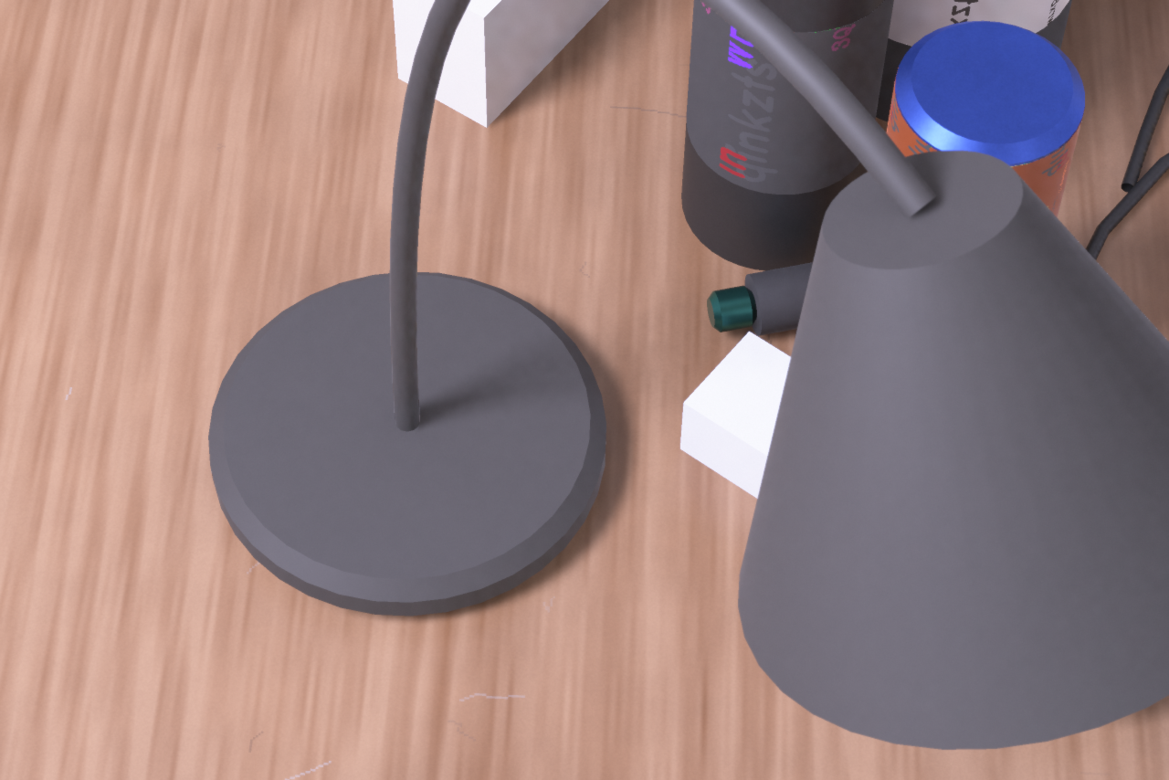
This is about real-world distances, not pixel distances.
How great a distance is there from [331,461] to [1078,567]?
33.2 centimetres

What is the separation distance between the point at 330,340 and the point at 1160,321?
267 mm

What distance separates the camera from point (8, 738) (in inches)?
30.11

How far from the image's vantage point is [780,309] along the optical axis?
835 mm

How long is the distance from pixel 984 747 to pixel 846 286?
0.316ft

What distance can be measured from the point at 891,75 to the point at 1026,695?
0.398 m

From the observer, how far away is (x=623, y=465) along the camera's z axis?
82.1 cm

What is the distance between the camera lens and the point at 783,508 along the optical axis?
0.546 metres

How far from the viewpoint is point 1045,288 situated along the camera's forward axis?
20.07 inches

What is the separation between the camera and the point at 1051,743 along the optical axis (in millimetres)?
768

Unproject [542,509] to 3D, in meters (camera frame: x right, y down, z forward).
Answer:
(-0.012, 0.036, 0.790)

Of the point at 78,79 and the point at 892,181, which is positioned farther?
the point at 78,79

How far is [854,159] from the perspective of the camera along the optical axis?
32.77 inches

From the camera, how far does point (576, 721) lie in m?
0.770

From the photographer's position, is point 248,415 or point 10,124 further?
point 10,124

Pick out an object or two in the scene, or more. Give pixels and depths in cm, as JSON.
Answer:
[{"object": "plug", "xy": [762, 301], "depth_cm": 83.4}]

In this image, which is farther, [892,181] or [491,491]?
[491,491]

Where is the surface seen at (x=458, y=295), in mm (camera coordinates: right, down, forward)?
(-40, -30, 835)
